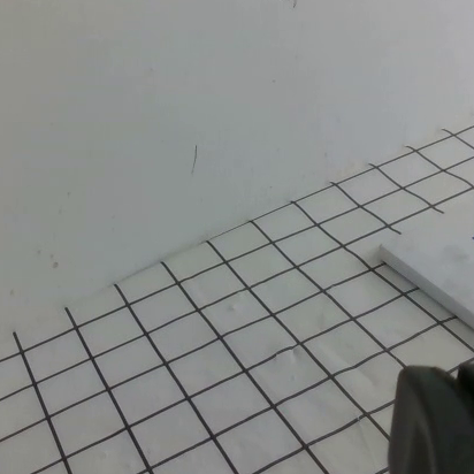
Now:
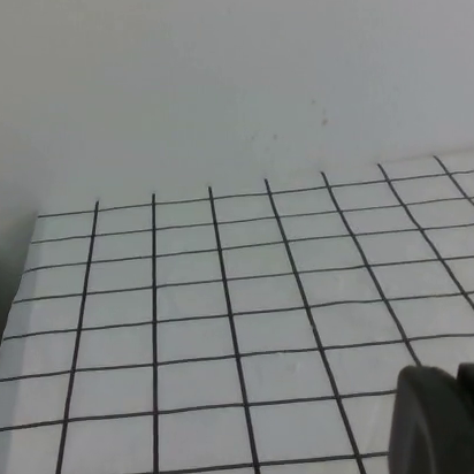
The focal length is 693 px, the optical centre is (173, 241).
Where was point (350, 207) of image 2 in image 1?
[100, 350]
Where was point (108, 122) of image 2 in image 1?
out of view
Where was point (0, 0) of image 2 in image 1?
out of view
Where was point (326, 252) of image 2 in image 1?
[88, 420]
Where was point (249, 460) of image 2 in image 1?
out of view
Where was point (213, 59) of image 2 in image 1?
out of view
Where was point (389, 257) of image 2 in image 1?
[144, 409]
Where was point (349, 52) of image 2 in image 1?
[55, 209]
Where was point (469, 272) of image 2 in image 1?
[215, 407]
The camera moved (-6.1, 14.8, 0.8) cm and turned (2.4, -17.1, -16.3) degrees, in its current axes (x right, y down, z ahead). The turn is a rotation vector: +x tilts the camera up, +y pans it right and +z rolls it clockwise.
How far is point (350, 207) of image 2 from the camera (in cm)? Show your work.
In image 1: (100, 350)
Lens distortion: small
Without the rotation = (100, 350) rotated by (-2.4, 17.1, 16.3) degrees = (274, 385)
Shift in y = 385 - 207 = 178 px
Pixels from centre = 385 - 241 = 144 px
Depth = (focal length × move down - pixels from centre × move ahead) / shift = (693 × 14.8 - 144 × 0.8) / 178 = (10256.4 - 115.2) / 178 = 10141.2 / 178 = 57.0 cm
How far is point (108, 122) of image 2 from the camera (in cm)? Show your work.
In image 1: out of view, so can't triangulate
Depth ≈ 58.4 cm
